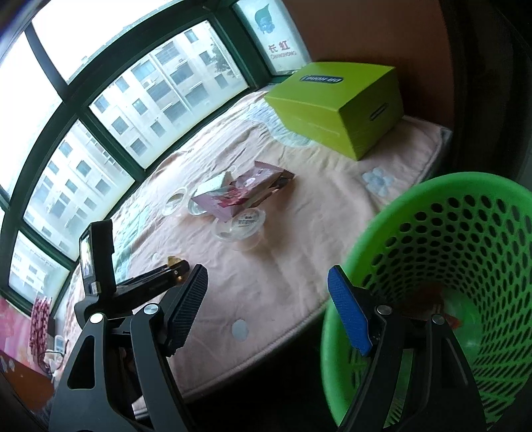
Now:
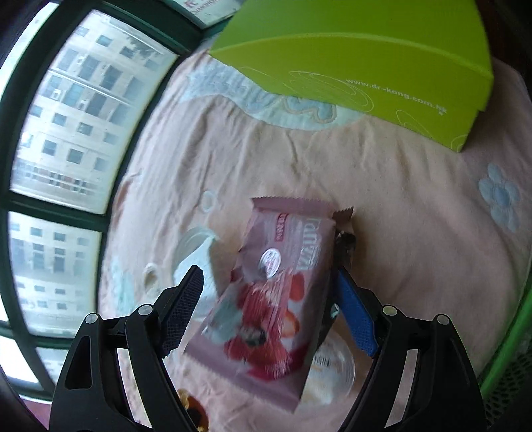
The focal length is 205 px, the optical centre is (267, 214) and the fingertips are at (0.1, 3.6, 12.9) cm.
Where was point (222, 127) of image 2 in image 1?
[256, 138]
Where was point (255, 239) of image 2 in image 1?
[247, 173]
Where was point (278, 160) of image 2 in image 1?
[274, 156]
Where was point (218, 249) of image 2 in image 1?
[229, 177]
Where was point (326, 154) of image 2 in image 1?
[295, 156]
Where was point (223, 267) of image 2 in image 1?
[228, 181]
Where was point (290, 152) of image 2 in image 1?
[281, 154]
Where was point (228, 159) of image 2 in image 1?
[251, 153]
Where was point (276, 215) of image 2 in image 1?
[260, 167]
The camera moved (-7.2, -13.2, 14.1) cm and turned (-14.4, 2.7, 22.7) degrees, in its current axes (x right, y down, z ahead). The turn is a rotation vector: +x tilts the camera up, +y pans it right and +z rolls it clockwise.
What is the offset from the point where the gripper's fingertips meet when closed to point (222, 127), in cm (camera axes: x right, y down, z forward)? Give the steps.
Match in image 1: (256, 138)
Lens distortion: small
Corrected for the turn = (256, 138) rotated by (14.4, -2.7, -22.7) degrees = (201, 87)
Disparity in y = 87 - 127 = -40 px
Pixels from centre = 87 - 214 = -127 px
Depth = (focal length * move down - pixels from centre * move ahead) / disparity = (205 * (-13.2) - (-127) * 14.1) / (-40) = (-2706 - (-1790.7)) / (-40) = -915.3 / (-40) = 22.9 cm
Right of the camera ≈ -5.5 cm
Down from the camera ≈ -10.7 cm
Offset = (right, down, depth) - fingertips = (-5.5, -10.7, 22.9) - (0.1, 3.6, 12.9) = (-5.6, -14.3, 10.0) cm
Between the fingers? no
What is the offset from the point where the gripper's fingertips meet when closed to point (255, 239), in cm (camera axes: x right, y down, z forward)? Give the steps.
Match in image 1: (247, 173)
Lens distortion: small
Corrected for the turn = (247, 173) rotated by (14.4, -2.7, -22.7) degrees = (209, 131)
Disparity in y = 131 - 239 = -108 px
Pixels from centre = 131 - 214 = -83 px
Depth = (focal length * move down - pixels from centre * move ahead) / disparity = (205 * (-13.2) - (-83) * 14.1) / (-108) = (-2706 - (-1170.3)) / (-108) = -1535.7 / (-108) = 14.2 cm
Right of the camera = (x - centre x) * depth / focal length = (255 - 267) * 14.2 / 205 = -0.8 cm
Down from the camera = (y - centre y) * depth / focal length = (239 - 214) * 14.2 / 205 = 1.7 cm
Offset = (right, down, depth) - fingertips = (-0.8, 1.7, 14.2) - (0.1, 3.6, 12.9) = (-0.9, -1.9, 1.3) cm
Between the fingers? no
